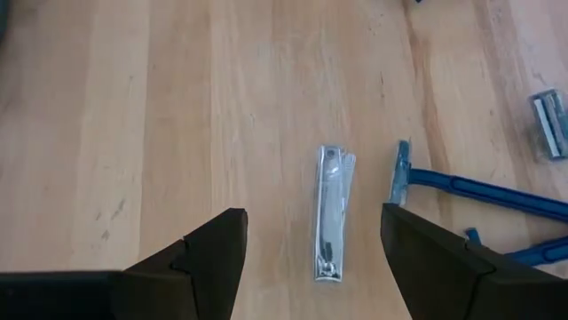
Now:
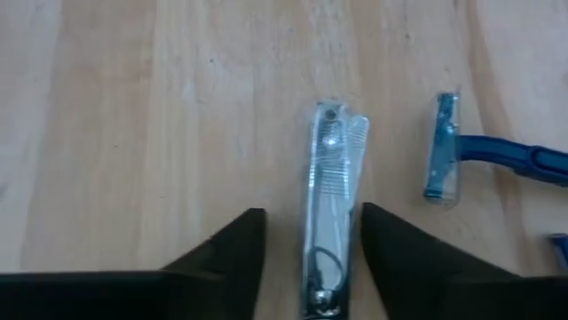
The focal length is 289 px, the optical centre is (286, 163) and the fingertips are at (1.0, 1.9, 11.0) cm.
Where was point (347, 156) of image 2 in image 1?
[341, 181]
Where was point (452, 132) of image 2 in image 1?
[405, 167]
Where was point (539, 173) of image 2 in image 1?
[455, 192]
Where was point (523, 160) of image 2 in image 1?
[445, 185]
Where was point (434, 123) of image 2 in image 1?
[396, 159]
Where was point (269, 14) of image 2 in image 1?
[288, 82]
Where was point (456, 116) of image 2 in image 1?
[409, 156]
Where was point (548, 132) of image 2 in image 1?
[471, 163]
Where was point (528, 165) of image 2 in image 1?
[448, 188]
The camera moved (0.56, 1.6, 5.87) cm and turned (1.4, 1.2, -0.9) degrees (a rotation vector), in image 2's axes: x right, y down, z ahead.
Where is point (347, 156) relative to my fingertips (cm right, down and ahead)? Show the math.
Same point in image 1: (341, 181)
Lens distortion: small
With the camera's turn undone = (341, 181) rotated by (-1.4, -1.2, 0.9) degrees = (335, 189)
Disparity in y = 189 - 156 = 33 px
Pixels from centre = 189 - 163 = 26 px
Depth = (focal length * move down - pixels from centre * move ahead) / disparity = (289 * 1.6 - 26 * 5.87) / 33 = (462.4 - 152.62) / 33 = 309.78 / 33 = 9.4 cm
Right of the camera = (x - centre x) * depth / focal length = (347 - 286) * 9.4 / 289 = 2.0 cm
Down from the camera = (y - centre y) * depth / focal length = (156 - 163) * 9.4 / 289 = -0.2 cm
From the fingertips = (right, down, depth) - fingertips = (2.0, -0.2, 9.4) - (1.0, 1.9, 11.0) = (1.0, -2.1, -1.6) cm
Between the fingers? no
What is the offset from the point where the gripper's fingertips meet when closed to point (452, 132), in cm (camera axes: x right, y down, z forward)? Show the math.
Same point in image 1: (405, 167)
Lens distortion: small
With the camera's turn undone = (405, 167) rotated by (-1.4, -1.2, 0.9) degrees = (398, 176)
Disparity in x = 398 - 452 = -54 px
Pixels from centre = 398 - 286 = 112 px
Depth = (focal length * move right - pixels from centre * move ahead) / disparity = (289 * 0.56 - 112 * 5.87) / (-54) = (161.84 - 657.44) / (-54) = -495.6 / (-54) = 9.2 cm
Right of the camera = (x - centre x) * depth / focal length = (452 - 286) * 9.2 / 289 = 5.3 cm
Down from the camera = (y - centre y) * depth / focal length = (132 - 163) * 9.2 / 289 = -1.0 cm
From the fingertips = (right, down, depth) - fingertips = (5.3, -1.0, 9.2) - (1.0, 1.9, 11.0) = (4.3, -2.9, -1.8) cm
Between the fingers? no
